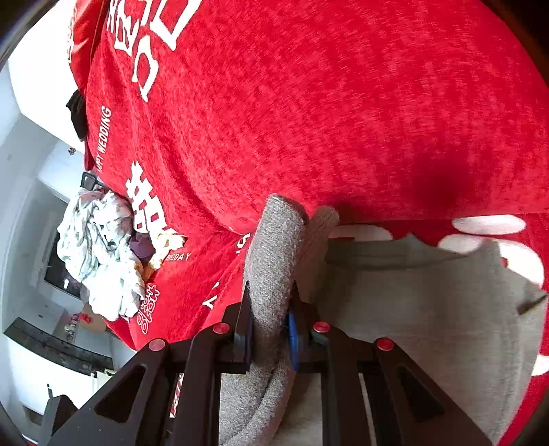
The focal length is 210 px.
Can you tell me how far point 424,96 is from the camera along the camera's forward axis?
3.07 inches

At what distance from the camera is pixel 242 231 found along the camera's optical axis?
1.343 ft

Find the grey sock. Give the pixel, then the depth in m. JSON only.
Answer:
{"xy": [275, 247], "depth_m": 0.100}

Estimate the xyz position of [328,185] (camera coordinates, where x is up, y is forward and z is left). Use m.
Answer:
(0.043, 0.178, -0.052)

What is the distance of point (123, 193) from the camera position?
0.71 m

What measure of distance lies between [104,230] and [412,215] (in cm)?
96.1

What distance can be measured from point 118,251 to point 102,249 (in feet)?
0.26

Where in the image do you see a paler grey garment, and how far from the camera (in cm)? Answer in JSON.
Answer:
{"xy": [428, 309], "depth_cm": 13.9}

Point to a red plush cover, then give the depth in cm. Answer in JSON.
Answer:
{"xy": [308, 120], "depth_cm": 13.6}

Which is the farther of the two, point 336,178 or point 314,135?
point 336,178

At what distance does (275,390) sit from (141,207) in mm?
690

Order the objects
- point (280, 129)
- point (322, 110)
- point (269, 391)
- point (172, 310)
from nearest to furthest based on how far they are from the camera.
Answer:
point (269, 391)
point (322, 110)
point (280, 129)
point (172, 310)

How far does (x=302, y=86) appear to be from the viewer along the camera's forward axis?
4.60 inches

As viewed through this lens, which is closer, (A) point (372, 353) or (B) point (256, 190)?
(A) point (372, 353)

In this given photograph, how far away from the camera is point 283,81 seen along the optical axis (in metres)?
0.12

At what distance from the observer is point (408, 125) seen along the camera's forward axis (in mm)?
99

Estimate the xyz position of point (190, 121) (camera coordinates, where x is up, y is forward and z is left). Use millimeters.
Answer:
(128, 203, 89)

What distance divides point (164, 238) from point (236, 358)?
2.157ft

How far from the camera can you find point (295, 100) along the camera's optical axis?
127 mm

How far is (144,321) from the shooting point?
572 millimetres
